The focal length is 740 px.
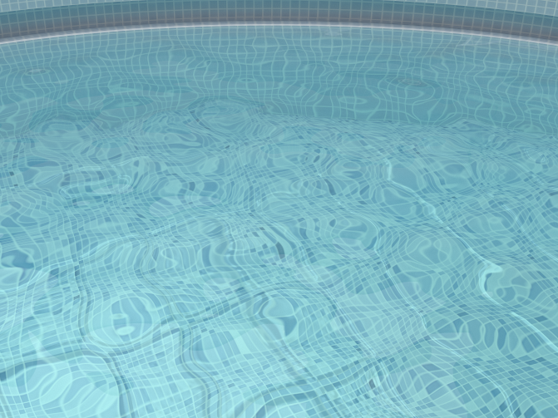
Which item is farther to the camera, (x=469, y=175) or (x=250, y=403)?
(x=469, y=175)

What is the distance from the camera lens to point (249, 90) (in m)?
2.71

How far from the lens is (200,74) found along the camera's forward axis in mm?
2830

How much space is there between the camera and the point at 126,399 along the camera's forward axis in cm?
147

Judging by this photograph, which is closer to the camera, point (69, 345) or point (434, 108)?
point (69, 345)

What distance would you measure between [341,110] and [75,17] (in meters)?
1.36

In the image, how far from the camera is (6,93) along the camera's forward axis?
8.69 ft

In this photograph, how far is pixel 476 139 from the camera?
242 cm

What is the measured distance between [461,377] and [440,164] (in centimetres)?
90

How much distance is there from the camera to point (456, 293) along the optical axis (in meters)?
1.74

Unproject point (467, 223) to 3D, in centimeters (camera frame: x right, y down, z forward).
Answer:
(52, 4, 200)

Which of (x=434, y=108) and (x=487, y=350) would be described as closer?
(x=487, y=350)

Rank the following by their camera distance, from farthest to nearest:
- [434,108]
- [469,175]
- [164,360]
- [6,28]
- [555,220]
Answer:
[6,28], [434,108], [469,175], [555,220], [164,360]

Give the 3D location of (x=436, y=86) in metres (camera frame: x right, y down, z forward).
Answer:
(0.60, -0.47, 2.77)

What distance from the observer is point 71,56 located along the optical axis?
9.68ft

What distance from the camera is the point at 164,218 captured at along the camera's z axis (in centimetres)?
199

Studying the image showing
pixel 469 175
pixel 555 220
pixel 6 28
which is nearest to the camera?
pixel 555 220

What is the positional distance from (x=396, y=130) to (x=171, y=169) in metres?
0.77

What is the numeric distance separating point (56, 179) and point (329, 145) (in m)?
0.84

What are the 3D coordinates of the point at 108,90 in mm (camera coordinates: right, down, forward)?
(-617, -432, 2690)

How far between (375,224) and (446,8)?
1732 mm

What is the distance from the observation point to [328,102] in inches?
104

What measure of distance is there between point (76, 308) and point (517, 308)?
1008 millimetres
